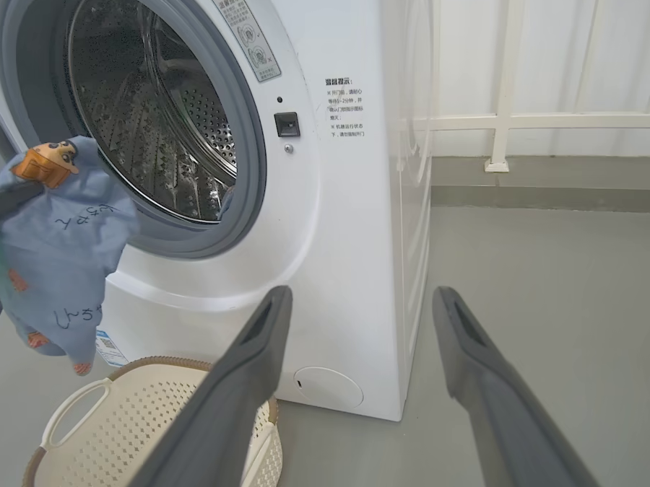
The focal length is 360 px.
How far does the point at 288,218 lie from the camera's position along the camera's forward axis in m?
0.378

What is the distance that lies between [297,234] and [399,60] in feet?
0.633

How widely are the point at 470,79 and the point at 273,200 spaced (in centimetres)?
85.2

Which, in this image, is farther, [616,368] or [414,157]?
[616,368]

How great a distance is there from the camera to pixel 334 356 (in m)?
0.463

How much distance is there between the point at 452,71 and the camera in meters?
0.959

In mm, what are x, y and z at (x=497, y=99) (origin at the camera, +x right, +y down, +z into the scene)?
(482, -404, 952)

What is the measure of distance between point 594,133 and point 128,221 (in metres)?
1.229

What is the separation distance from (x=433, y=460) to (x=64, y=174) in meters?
0.536

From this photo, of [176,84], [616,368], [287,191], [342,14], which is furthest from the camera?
[176,84]

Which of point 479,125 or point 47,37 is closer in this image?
point 47,37

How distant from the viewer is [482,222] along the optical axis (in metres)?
0.949

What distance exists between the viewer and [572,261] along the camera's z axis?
757 mm

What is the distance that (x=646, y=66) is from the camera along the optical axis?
81.8 cm

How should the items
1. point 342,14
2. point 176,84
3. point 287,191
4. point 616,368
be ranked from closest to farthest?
point 342,14
point 287,191
point 616,368
point 176,84

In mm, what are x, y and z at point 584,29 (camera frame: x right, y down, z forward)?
(652, -539, 820)

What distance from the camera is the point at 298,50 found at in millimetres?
263

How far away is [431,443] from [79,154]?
0.542m

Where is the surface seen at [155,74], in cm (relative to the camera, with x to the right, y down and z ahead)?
(-32.2, -32.2, 68.2)

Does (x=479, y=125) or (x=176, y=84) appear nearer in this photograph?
(x=176, y=84)

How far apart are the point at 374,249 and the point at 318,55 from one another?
175 mm

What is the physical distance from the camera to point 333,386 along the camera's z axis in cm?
50.4

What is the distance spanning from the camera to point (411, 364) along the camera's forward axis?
0.580 metres
